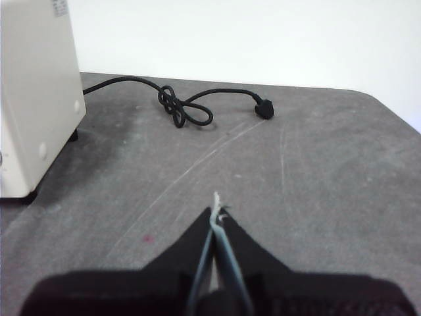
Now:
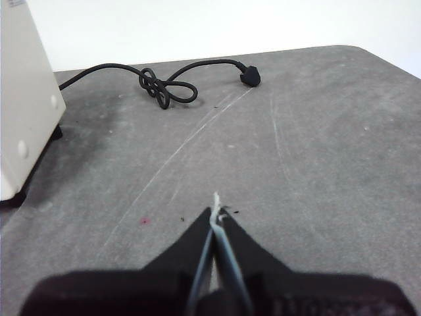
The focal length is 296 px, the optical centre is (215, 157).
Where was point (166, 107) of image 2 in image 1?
[181, 126]
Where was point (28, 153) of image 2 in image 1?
[47, 154]
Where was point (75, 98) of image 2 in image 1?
[94, 102]
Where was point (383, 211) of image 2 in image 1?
[376, 266]
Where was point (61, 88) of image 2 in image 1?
[84, 93]
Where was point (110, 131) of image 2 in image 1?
[124, 141]
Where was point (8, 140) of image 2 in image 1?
[32, 141]
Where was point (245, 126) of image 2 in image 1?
[254, 158]
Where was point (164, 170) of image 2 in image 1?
[171, 189]
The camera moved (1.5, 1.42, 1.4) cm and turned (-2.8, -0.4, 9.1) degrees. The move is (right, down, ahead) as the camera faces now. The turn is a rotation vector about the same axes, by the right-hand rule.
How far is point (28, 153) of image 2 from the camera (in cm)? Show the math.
Same point in image 1: (47, 154)
Lens distortion: small
With the camera's turn undone = (47, 154) rotated by (2.8, 0.4, -9.1) degrees = (50, 166)
Parallax in x = 50 - 28 = 22 px
Pixels from centre = 50 - 215 = -165 px
Depth = (focal length · move right - pixels from centre · move ahead) / parallax = (296 · 1.5 - (-165) · 1.4) / 22 = (444 - (-231)) / 22 = 675 / 22 = 30.7 cm
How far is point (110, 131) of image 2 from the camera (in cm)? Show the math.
Same point in image 1: (124, 141)
Lens distortion: small
With the camera's turn undone = (124, 141) rotated by (2.8, 0.4, -9.1) degrees = (123, 141)
Parallax in x = 123 - 110 = 13 px
Pixels from centre = 123 - 215 = -92 px
Depth = (focal length · move right - pixels from centre · move ahead) / parallax = (296 · 1.5 - (-92) · 1.4) / 13 = (444 - (-128.8)) / 13 = 572.8 / 13 = 44.1 cm
